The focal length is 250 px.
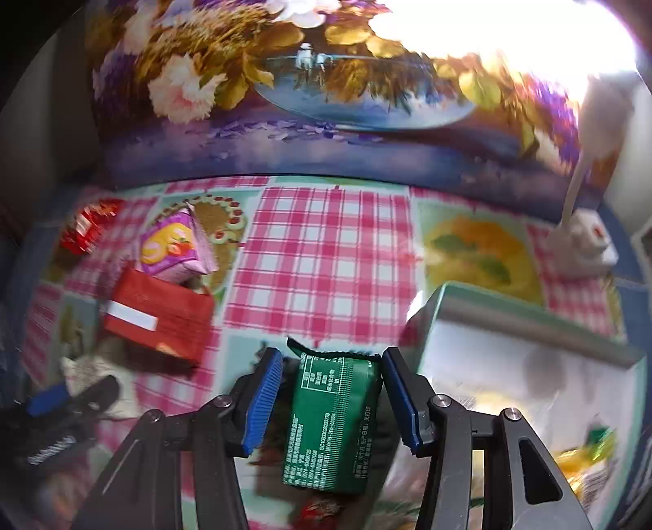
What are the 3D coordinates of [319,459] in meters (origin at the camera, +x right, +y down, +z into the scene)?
(-0.005, 0.076, 0.092)

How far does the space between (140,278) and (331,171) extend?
0.169 metres

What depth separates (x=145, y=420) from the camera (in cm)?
5.8

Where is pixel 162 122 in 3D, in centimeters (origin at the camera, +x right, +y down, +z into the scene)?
(-16.3, -16.0, 16.2)

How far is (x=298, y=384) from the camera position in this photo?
4.14 inches

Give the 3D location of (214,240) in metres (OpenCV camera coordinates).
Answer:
(-0.091, -0.037, 0.180)

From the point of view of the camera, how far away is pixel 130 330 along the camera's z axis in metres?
0.108

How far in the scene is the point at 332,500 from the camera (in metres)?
0.102

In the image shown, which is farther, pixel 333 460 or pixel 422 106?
pixel 422 106

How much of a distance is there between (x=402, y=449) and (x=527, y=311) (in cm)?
11.2

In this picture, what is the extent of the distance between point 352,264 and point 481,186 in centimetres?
14.3

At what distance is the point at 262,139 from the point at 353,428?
8.51 inches

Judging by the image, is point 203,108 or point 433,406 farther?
point 203,108

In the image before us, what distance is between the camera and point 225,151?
19.0cm

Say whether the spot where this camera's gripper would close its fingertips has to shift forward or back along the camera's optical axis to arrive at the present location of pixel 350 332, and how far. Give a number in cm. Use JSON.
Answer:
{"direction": "forward", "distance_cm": 1.9}

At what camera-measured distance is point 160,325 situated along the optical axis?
4.64 inches

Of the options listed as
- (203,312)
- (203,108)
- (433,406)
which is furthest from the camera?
(203,108)

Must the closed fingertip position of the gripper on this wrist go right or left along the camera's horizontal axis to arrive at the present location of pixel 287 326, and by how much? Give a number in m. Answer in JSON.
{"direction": "left", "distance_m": 0.027}

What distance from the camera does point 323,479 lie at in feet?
0.293

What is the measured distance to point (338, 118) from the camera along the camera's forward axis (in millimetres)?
162

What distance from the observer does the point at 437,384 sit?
0.397ft

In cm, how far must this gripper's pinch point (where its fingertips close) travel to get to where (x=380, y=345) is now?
3.3

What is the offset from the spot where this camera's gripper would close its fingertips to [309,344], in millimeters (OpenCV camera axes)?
(-13, -2, 17)

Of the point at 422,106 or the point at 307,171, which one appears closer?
the point at 422,106

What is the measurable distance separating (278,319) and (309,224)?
0.247 feet

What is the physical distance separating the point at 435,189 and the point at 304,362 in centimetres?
18.2

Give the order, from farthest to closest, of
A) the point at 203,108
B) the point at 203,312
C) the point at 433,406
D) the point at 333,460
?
the point at 203,108 → the point at 203,312 → the point at 333,460 → the point at 433,406
